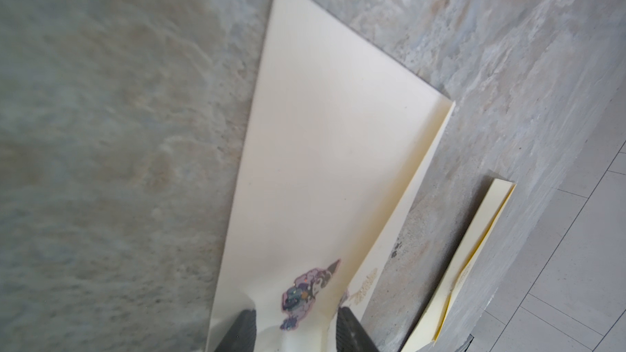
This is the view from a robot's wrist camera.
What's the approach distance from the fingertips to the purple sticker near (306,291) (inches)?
approx. 0.7 in
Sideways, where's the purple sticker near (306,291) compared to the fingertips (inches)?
right: 0.2 in
